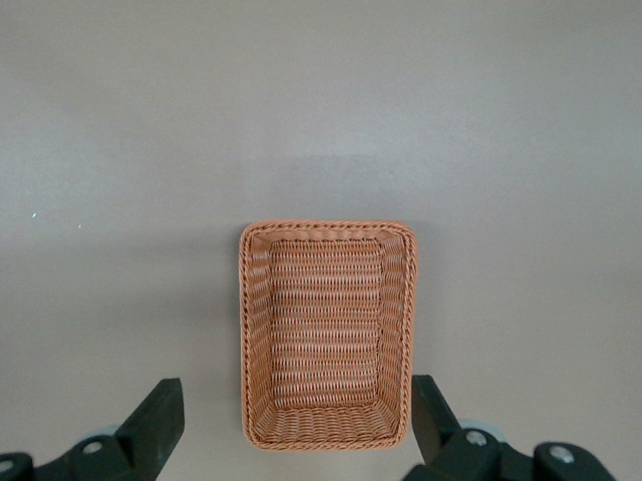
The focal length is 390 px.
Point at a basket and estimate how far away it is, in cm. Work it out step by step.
Position in the image: (328, 286)
Edge pixels: (328, 221), (328, 448)
Span in the image = 448 - 221 = 227 px
Actual span ≈ 32.8 cm
Distance from the camera = focal length × actual span / span in the image = 390 × 32.8 / 227 = 56.4 cm
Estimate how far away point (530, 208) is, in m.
0.585
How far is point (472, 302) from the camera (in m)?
0.603
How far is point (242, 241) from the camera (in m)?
0.537
